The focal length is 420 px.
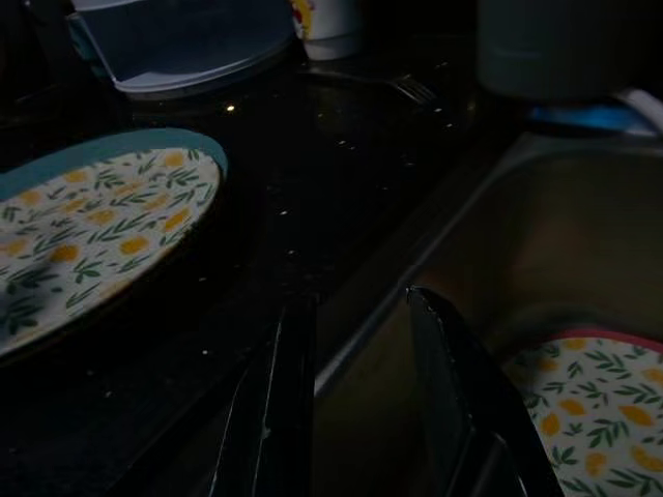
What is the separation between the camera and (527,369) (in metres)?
0.366

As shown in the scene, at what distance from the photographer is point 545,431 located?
1.065 ft

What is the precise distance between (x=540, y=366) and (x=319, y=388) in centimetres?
26.4

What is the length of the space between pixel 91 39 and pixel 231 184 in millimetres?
355

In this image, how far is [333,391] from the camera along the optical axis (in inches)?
7.64

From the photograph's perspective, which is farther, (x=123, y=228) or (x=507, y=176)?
(x=507, y=176)

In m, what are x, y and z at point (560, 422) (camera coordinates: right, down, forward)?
(0.182, 0.143, 0.326)

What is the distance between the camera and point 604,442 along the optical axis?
30.7cm

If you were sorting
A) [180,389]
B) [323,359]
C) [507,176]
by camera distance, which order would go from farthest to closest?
[507,176] > [323,359] > [180,389]

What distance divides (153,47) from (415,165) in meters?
0.407

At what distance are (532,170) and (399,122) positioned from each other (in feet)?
0.348

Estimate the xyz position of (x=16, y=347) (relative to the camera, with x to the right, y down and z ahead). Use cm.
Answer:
(-12.7, 4.3, 16.8)

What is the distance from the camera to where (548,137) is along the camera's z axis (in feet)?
1.045

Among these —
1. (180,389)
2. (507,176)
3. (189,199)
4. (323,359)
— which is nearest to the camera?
(180,389)

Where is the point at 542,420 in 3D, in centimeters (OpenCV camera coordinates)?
(17.0, 14.4, 33.1)

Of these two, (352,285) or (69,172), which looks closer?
(352,285)

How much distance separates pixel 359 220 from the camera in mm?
229

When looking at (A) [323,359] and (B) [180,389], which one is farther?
(A) [323,359]

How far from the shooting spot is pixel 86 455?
0.462ft

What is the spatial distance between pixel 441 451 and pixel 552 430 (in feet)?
1.028

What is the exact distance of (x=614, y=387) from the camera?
1.094ft

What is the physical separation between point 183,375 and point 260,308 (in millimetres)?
42

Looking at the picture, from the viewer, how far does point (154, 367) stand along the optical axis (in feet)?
0.547
